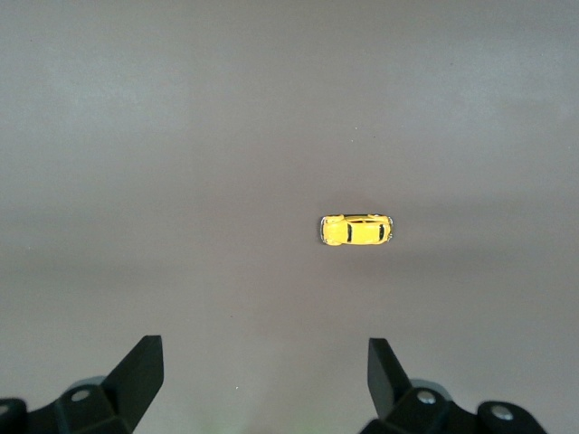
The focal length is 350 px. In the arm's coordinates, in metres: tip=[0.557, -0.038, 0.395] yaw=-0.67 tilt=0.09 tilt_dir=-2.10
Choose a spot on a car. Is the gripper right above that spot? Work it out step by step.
Car: at (363, 230)
Spot straight below the gripper: (278, 203)
Gap right in the image ≈ 0.127 m
Gap up in the image ≈ -0.036 m
Image right, in the arm's axes = (cos(yaw), sin(yaw)) = (cos(-0.67), sin(-0.67)) = (0.784, -0.621)
Image up, in the arm's axes = (-sin(yaw), cos(yaw)) = (0.621, 0.784)
Move = gap right × image right + gap up × image up = 0.127 × (0.784, -0.621) + (-0.036) × (0.621, 0.784) = (0.077, -0.107) m
New position = tip + move = (0.557, -0.038) + (0.077, -0.107) = (0.634, -0.145) m
Length of the move = √(0.077² + (-0.107)²) = 0.132 m
Lined up (within 0.02 m)? 0.132 ≥ 0.02, so no
